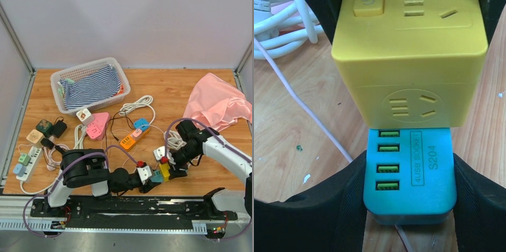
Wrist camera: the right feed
> What is the distance that the fingertips are from the yellow socket cube at (408, 57)?
A. 0.08 m B. 0.17 m C. 0.37 m D. 0.04 m
A
> fingertips—the blue plug at (410, 178) distance? (Unit: m)
0.03 m
